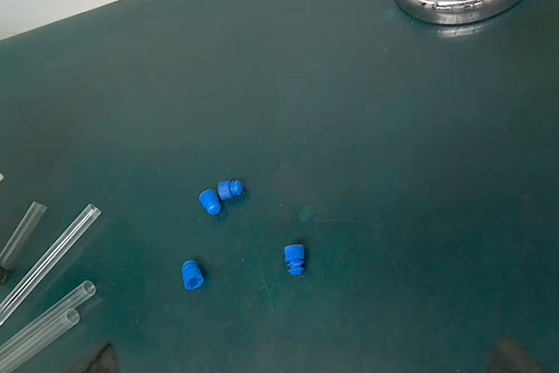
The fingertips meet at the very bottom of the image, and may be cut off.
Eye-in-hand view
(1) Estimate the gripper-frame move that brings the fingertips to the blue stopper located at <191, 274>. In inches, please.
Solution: left by 3.8 in, down by 6.0 in, forward by 7.5 in
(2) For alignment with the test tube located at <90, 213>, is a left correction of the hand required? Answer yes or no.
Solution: yes
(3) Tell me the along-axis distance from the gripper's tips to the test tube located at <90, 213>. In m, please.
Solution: around 0.285 m
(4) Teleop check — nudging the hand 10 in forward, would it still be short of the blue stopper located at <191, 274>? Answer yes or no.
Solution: no
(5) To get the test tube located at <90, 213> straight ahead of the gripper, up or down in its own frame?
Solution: down
